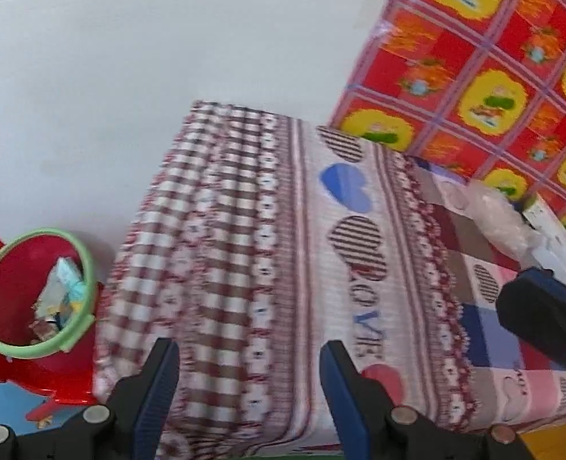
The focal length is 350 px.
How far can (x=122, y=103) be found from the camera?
18.50 inches

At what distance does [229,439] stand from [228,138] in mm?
343

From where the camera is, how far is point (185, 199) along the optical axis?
34.7 cm

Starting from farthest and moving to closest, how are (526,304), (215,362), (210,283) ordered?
(210,283) → (215,362) → (526,304)

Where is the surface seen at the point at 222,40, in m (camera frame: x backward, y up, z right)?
(-0.407, 0.251, -0.073)

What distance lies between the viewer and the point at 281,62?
0.437m

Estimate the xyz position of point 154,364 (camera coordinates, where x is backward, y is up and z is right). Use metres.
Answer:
(-0.096, -0.041, -0.039)

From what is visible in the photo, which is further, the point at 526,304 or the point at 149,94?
the point at 149,94

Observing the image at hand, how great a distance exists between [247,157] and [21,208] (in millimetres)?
585

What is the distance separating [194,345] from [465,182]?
0.544m

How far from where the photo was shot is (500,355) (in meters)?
0.356

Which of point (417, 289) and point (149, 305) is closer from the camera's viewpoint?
point (149, 305)

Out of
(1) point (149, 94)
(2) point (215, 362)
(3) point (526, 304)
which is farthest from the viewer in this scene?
(1) point (149, 94)

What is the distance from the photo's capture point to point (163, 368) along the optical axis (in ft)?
0.318

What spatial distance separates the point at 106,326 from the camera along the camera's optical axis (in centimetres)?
24.3

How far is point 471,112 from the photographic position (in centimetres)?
47.6

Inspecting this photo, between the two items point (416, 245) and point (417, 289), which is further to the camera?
point (416, 245)

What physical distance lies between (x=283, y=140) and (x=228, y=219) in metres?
0.168

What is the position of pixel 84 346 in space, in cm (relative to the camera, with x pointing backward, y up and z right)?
(-56.5, -22.1, -38.0)

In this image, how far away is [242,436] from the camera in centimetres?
24.8

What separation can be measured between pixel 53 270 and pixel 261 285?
0.546 meters

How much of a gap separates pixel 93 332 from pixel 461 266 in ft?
2.038

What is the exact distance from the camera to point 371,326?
0.324 m
